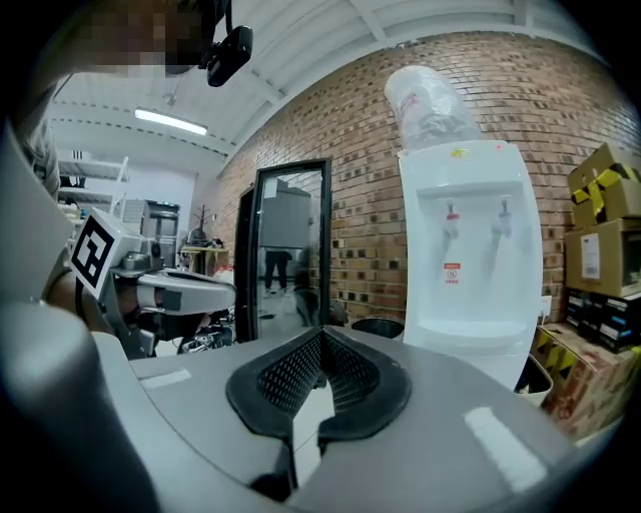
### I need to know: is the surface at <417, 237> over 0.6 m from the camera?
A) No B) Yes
A

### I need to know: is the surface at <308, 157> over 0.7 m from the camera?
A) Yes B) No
A

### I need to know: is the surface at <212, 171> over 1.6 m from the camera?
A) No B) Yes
B

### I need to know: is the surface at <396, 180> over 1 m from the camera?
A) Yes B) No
B

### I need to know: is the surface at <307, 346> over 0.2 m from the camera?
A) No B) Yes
A

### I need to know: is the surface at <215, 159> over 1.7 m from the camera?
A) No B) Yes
B

